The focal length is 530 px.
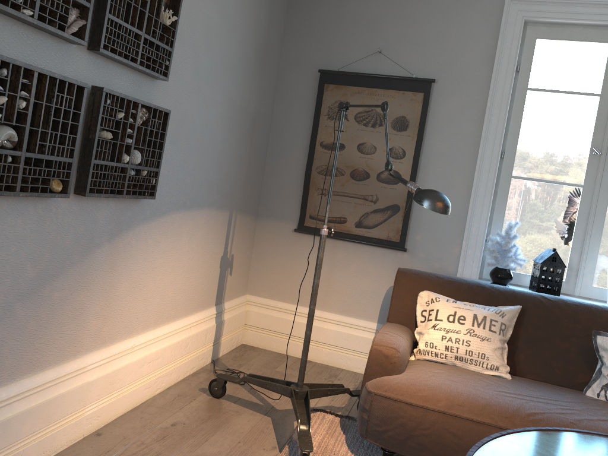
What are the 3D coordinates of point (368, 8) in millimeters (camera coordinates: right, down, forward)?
(435, -1462, 3554)

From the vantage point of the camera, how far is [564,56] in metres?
3.25

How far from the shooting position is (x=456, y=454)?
7.03 feet

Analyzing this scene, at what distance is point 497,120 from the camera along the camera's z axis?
332 centimetres

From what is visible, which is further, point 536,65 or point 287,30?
point 287,30

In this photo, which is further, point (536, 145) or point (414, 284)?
point (536, 145)

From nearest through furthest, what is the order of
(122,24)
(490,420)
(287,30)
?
(122,24) → (490,420) → (287,30)

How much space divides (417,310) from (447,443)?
0.79 meters

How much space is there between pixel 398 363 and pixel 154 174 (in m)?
1.41

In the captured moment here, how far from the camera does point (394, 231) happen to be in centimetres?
350

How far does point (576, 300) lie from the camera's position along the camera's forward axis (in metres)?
2.74

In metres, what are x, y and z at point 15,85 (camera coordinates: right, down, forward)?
(-0.88, -0.42, 1.60)

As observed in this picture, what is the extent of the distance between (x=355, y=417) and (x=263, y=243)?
4.73 ft

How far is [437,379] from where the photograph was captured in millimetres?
2341

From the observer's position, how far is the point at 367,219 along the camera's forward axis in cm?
356

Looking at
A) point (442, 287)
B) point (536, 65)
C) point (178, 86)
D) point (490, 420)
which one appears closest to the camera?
point (490, 420)

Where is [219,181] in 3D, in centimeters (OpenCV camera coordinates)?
(-50, -26, 315)

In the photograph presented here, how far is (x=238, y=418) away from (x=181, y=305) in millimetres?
710

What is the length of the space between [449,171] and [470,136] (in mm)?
257

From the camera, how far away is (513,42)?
3282 millimetres

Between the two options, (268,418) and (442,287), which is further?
(442,287)

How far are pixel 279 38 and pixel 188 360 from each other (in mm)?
2225

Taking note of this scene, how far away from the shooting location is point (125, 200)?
2.31 m
